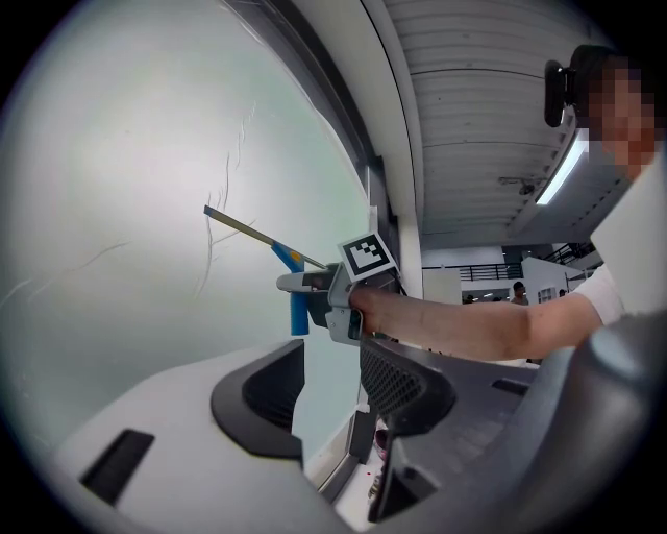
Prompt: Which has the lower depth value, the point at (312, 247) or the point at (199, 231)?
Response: The point at (199, 231)

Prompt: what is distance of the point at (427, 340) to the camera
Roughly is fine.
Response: 7 inches

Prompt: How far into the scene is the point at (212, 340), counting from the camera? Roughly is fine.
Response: 7 inches

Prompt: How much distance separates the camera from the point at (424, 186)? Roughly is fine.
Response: 67 inches

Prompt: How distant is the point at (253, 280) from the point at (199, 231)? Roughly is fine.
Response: 5 inches

